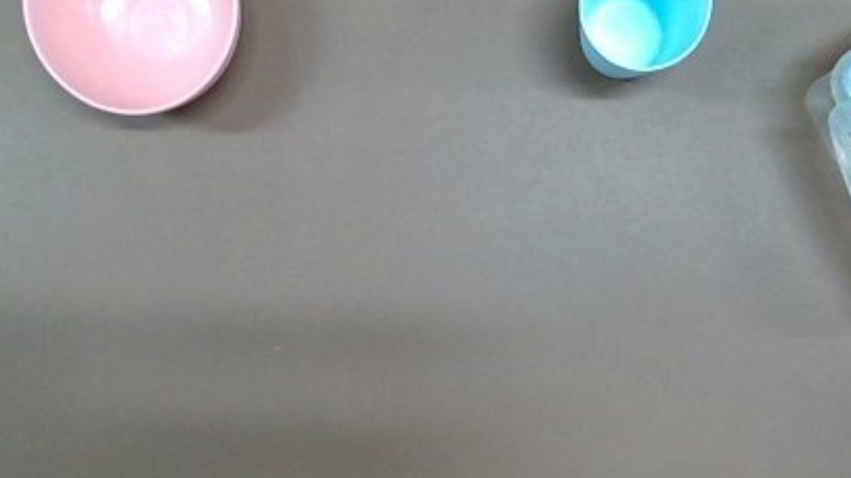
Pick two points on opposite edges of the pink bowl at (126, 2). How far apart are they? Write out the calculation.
Actual size ≈ 13.0 cm
Edge pixels: (24, 2), (237, 2)
Size in pixels = 237 - 24 = 213 px
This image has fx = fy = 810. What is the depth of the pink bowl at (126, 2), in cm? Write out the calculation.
Depth = focal length * actual size / size in pixels = 810 * 13.0 / 213 = 49.4 cm
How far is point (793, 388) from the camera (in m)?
0.577
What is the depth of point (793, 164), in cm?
55.9
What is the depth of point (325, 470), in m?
0.588
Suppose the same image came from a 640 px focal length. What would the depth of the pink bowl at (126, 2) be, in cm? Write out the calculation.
Depth = focal length * actual size / size in pixels = 640 * 13.0 / 213 = 39.1 cm
